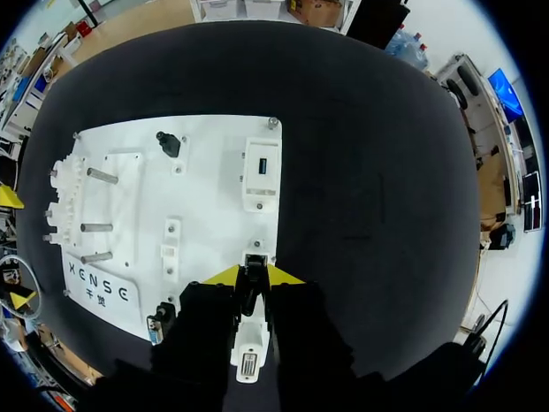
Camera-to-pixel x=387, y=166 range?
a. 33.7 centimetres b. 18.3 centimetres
b. 18.3 centimetres
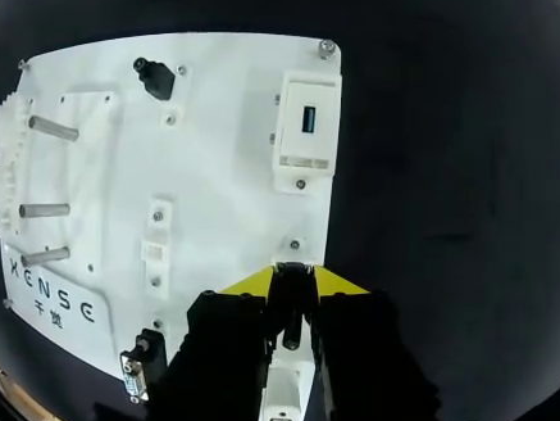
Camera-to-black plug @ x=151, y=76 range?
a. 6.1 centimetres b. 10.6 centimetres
b. 10.6 centimetres
